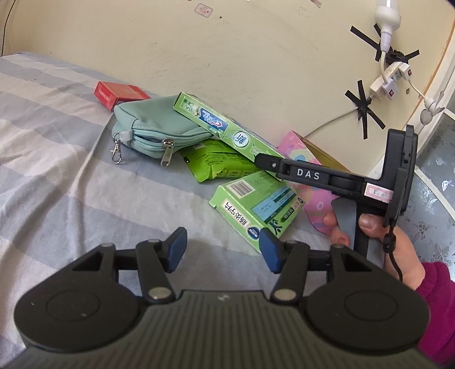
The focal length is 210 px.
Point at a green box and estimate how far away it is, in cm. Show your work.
Position in the image: (255, 201)
Opposite edges: (234, 180), (284, 230)
Span in pixels = sqrt((284 - 234)^2 + (230 - 180)^2) = 71 px
True span ≈ 7.6 cm
Distance = focal length * true span / span in pixels = 210 * 7.6 / 71 = 22.5 cm
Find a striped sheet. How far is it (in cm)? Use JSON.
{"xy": [65, 199], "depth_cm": 13.3}
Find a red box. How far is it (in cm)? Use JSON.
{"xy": [111, 94], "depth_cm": 24.8}
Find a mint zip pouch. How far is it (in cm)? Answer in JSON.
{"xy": [149, 126], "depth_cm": 20.3}
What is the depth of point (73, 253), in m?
0.109
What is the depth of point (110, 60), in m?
0.366
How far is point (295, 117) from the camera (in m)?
0.511
